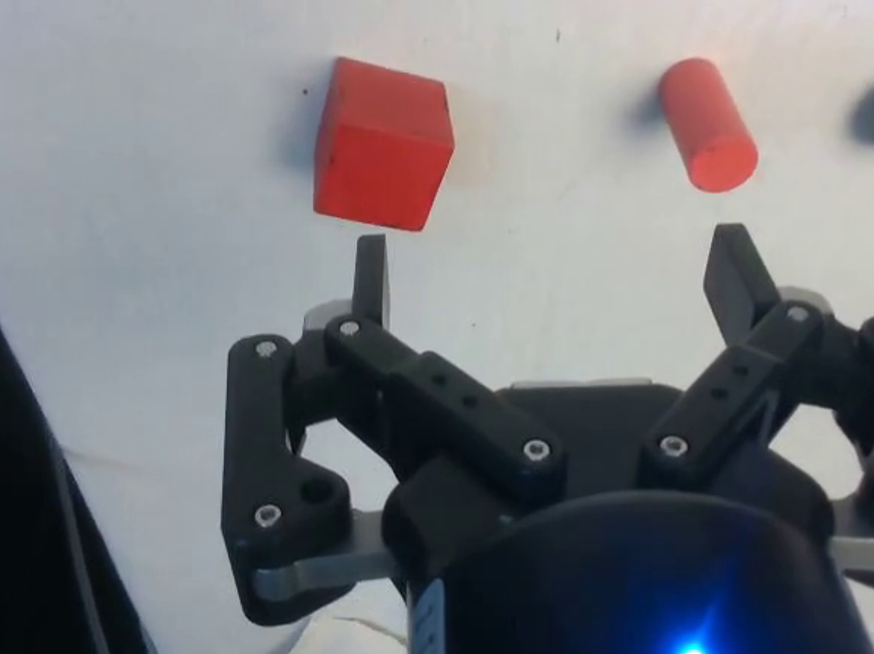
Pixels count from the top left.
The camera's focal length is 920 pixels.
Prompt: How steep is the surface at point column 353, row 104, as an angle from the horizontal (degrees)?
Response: 90

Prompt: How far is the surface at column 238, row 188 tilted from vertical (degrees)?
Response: 90

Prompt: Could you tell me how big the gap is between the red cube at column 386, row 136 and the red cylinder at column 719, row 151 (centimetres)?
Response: 9.7

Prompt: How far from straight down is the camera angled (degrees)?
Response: 45

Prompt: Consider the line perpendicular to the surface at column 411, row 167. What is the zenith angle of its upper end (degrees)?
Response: 2

